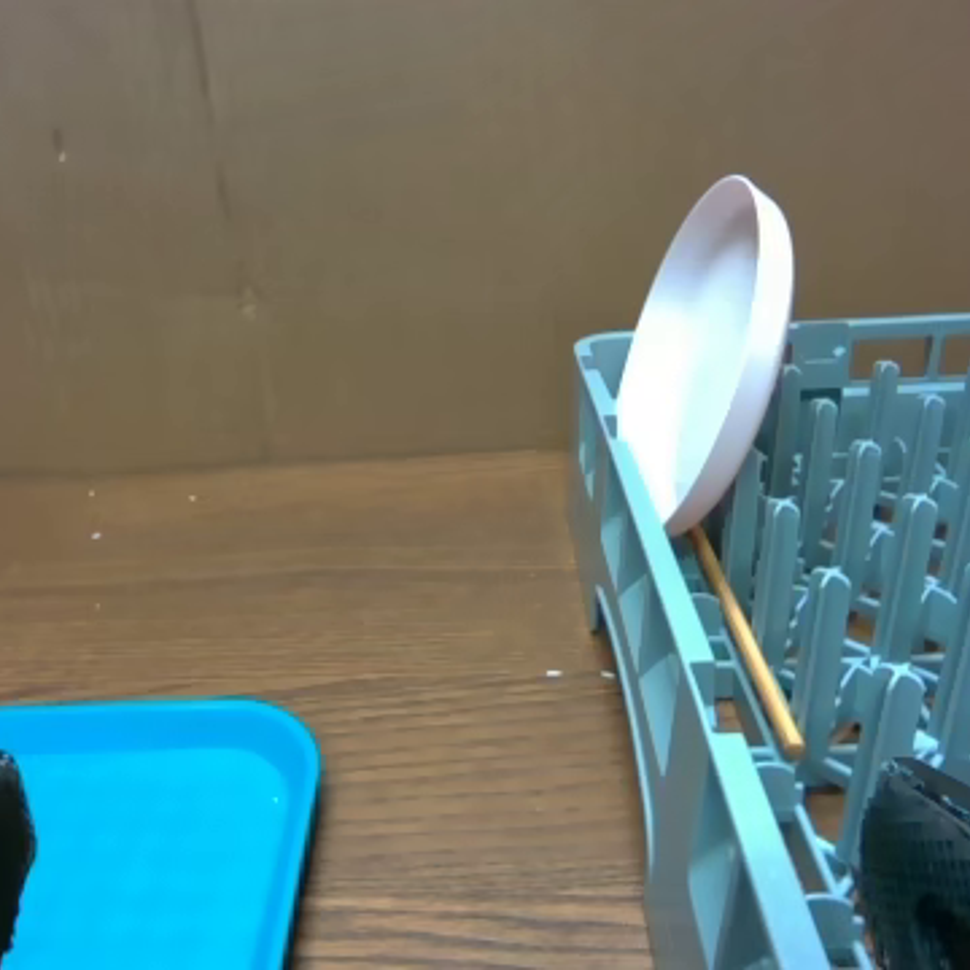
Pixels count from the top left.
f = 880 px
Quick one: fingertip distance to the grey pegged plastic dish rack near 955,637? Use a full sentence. The gap between the jaw tips and the grey pegged plastic dish rack near 955,637 is about 10.8 inches.
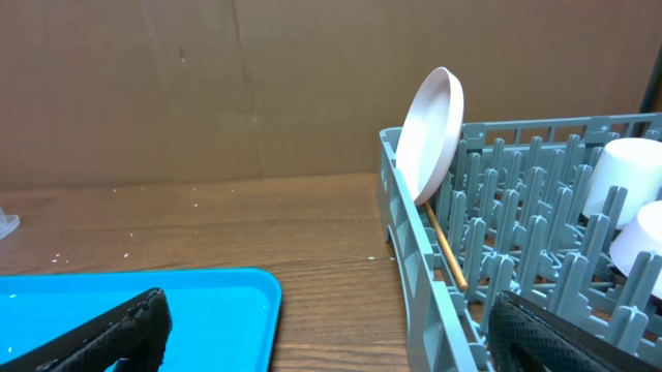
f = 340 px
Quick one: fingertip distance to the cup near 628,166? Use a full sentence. The gap between the jaw tips and the cup near 628,166 is about 15.9 inches.
